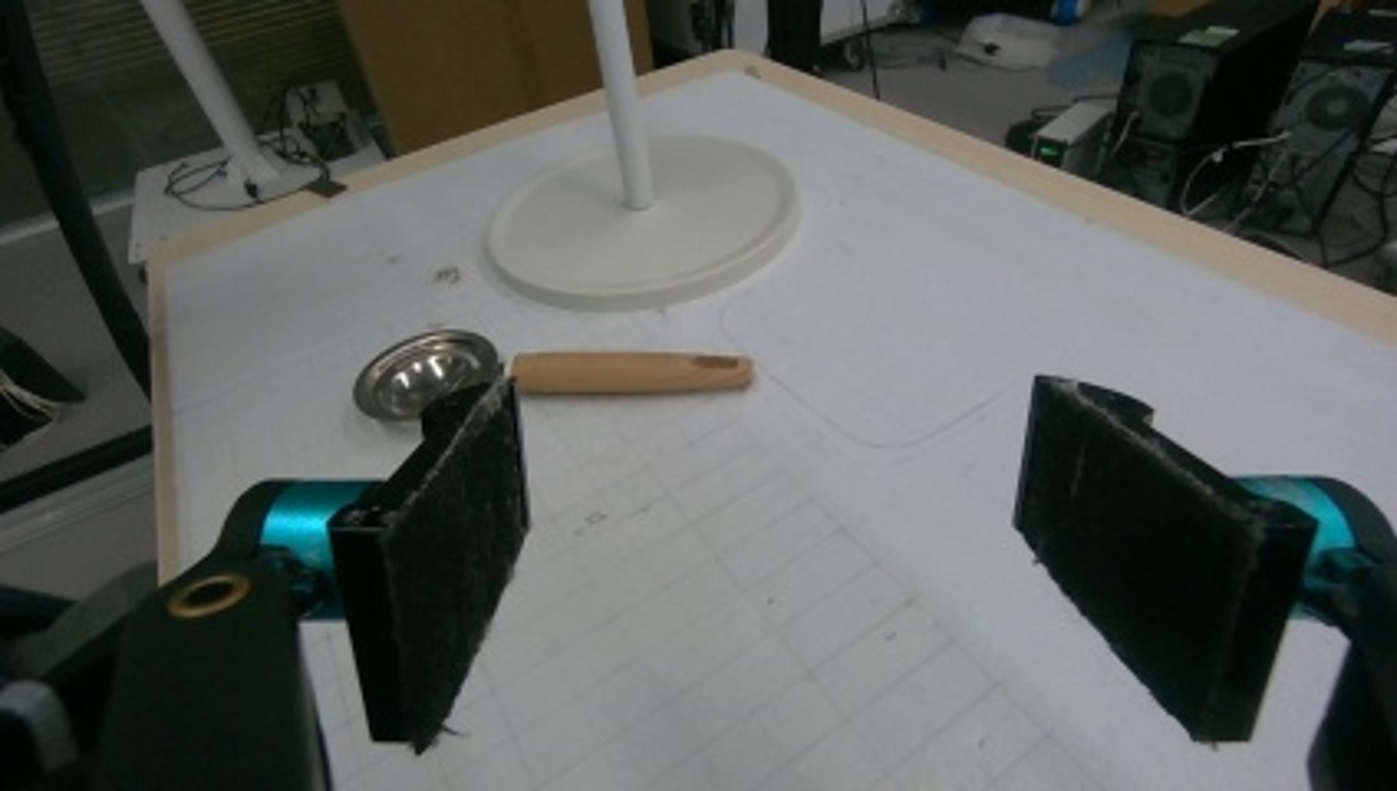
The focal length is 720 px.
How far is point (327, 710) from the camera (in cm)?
25.5
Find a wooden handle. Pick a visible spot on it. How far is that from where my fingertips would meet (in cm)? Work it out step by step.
Where the fingertips would meet: pixel (756, 435), depth ≈ 11.2 cm
Wooden handle: pixel (555, 370), depth ≈ 35.2 cm
Forward = object depth − fingertip depth = 35.2 − 11.2 = 24.0 cm
Right of the fingertips ≈ -7.9 cm
Down from the fingertips ≈ -1.8 cm
Straight-line distance = √(forward² + right² + down²) = √(24.0² + (-7.9)² + (-1.8)²) = 25.3 cm
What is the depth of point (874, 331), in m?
0.373
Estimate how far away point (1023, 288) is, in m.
0.387
